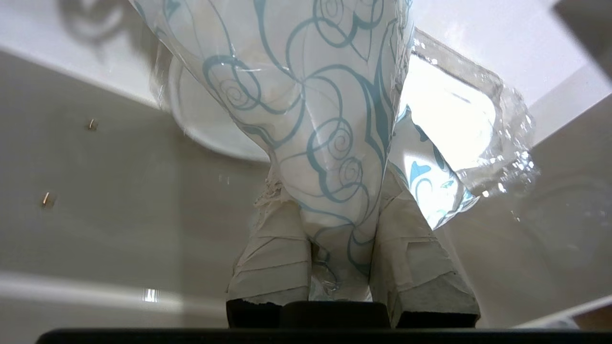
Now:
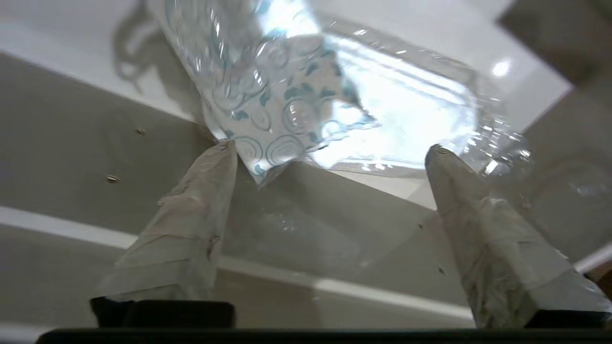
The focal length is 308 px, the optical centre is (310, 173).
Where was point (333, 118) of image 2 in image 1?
moved
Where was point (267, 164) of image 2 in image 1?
moved
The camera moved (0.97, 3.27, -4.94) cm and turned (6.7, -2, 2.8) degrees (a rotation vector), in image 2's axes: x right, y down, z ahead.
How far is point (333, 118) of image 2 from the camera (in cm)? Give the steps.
Match in image 1: it moved, so can't triangulate
Depth by eye ~ 21.9 cm
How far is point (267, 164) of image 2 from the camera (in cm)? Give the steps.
Match in image 1: it moved, so can't triangulate
Depth by eye ~ 23.3 cm
